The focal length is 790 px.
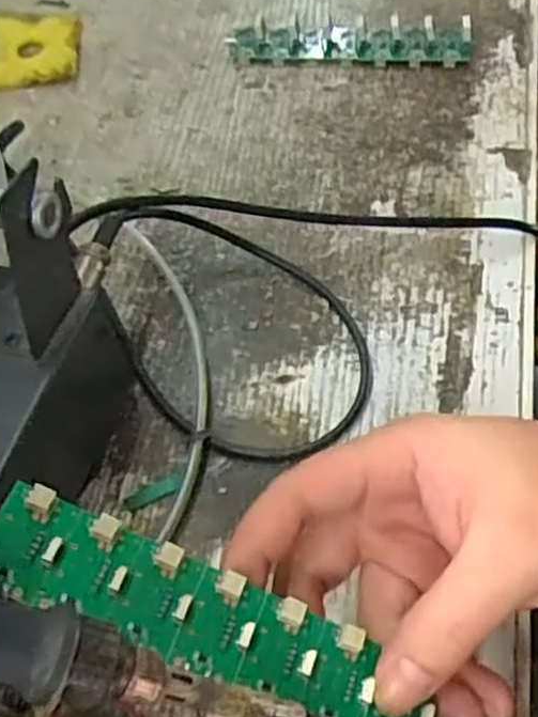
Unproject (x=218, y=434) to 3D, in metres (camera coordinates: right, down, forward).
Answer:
(-0.022, 0.034, 0.346)

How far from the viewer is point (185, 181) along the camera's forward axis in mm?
428

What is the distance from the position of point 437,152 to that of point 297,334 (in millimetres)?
136

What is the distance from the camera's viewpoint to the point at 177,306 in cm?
38.6

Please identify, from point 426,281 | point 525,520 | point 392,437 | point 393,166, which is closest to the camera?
point 525,520

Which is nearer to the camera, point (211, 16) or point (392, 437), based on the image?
point (392, 437)

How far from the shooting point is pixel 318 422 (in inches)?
13.70

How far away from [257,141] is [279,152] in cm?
1.4

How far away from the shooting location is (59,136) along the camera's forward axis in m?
0.451

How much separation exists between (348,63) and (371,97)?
2.7 centimetres

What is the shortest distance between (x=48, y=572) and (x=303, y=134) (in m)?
0.298

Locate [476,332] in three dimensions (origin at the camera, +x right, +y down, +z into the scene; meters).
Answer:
(0.097, -0.012, 0.368)

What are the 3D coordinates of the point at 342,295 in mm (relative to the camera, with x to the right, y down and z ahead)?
(36, -30, 383)

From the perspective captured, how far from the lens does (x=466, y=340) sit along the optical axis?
0.366m

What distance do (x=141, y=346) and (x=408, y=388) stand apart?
12.5 centimetres

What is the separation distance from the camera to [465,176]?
0.418m

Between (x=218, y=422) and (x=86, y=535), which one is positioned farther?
(x=218, y=422)

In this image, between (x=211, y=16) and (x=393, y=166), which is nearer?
(x=393, y=166)

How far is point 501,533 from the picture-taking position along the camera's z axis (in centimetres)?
21.8

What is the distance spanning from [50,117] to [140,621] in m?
0.328

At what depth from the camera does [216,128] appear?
0.445 m

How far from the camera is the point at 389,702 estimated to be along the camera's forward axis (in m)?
0.219

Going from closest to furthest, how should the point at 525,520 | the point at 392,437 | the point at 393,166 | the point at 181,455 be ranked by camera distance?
the point at 525,520, the point at 392,437, the point at 181,455, the point at 393,166
